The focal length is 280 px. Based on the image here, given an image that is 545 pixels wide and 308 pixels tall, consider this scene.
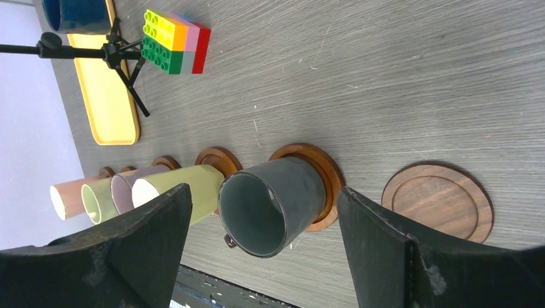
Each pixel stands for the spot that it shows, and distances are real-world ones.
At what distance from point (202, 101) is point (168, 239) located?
337 millimetres

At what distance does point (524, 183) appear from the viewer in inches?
8.41

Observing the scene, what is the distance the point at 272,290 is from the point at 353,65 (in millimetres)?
343

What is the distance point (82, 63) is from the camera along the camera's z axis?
64.6cm

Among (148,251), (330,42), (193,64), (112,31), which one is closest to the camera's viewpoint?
(148,251)

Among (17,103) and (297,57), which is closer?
(297,57)

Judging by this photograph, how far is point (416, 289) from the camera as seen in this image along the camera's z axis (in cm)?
7.0

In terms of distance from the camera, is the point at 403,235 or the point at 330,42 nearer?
the point at 403,235

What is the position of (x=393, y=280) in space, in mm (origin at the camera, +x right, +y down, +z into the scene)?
(37, 37, 82)

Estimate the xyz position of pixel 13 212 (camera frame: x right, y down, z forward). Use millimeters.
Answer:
(-714, 153, 769)

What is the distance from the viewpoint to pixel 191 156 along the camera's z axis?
0.47m

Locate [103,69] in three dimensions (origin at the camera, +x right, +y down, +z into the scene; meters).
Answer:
(-0.357, -0.189, 0.593)

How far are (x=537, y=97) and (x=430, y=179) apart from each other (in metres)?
0.09

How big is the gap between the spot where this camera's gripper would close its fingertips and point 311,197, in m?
0.15

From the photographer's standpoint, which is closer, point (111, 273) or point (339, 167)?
point (111, 273)

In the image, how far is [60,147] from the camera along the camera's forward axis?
85.0 cm

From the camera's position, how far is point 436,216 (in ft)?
0.83

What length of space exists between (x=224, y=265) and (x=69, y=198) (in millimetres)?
395

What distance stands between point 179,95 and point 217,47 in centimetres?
11.8

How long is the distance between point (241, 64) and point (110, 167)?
52.0 centimetres

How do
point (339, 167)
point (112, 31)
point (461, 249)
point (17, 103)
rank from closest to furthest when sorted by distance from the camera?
point (461, 249)
point (339, 167)
point (112, 31)
point (17, 103)

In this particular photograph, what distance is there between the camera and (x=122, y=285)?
0.260ft

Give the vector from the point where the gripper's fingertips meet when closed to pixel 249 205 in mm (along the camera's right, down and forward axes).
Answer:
(-21, 39, 177)

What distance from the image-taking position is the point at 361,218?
0.11 meters

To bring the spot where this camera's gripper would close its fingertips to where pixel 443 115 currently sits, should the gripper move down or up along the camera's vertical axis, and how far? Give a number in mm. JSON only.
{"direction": "up", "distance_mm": 54}

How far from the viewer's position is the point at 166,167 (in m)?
0.50

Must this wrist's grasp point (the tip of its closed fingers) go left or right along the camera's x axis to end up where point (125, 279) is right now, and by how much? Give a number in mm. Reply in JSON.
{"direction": "left", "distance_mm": 39}
